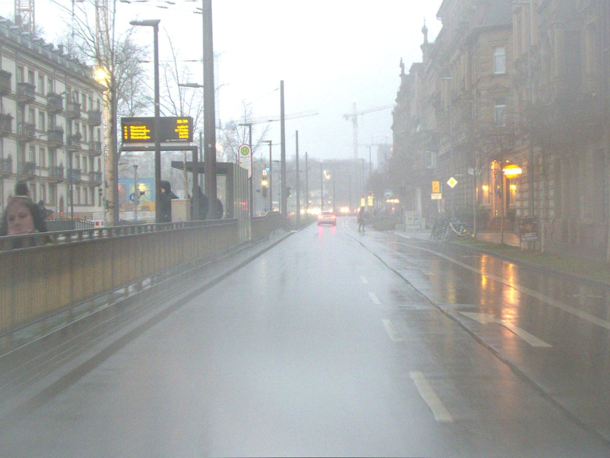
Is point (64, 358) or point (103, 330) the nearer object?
point (64, 358)

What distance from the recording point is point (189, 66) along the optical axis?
33.3m

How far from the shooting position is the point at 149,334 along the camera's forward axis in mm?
15267

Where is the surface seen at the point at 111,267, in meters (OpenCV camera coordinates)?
(-2.43, 0.48, 16.46)

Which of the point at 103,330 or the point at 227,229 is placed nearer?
the point at 103,330

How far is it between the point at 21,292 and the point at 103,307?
431cm

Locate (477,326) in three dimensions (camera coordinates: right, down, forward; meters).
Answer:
(9.41, 5.27, 71.30)

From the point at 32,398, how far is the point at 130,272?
26.7 feet

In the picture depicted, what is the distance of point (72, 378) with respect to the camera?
10.8 m

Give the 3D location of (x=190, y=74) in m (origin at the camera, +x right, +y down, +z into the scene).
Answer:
(-2.94, -3.91, 33.41)

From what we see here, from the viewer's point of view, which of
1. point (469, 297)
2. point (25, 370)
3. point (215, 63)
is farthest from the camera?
point (469, 297)

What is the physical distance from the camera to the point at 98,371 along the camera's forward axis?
38.8 ft

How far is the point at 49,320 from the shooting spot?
1281 cm

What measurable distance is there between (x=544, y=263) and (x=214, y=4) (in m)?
11.8

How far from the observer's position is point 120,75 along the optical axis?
21832mm

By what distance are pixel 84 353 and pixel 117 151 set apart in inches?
369

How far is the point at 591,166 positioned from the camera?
49.3 m

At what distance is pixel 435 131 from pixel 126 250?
54251mm

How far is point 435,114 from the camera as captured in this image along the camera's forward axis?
70821 millimetres

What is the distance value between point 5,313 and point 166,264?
10.7m

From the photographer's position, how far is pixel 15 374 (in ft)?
35.6

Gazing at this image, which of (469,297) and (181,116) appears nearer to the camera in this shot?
(181,116)

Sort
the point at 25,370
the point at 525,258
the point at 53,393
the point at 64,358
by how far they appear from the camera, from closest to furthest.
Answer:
the point at 53,393 < the point at 25,370 < the point at 64,358 < the point at 525,258
